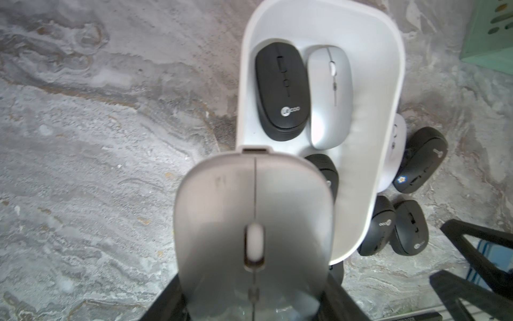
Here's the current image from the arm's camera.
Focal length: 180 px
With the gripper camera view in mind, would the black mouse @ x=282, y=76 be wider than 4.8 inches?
nope
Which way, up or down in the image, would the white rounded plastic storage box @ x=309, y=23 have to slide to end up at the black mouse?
down
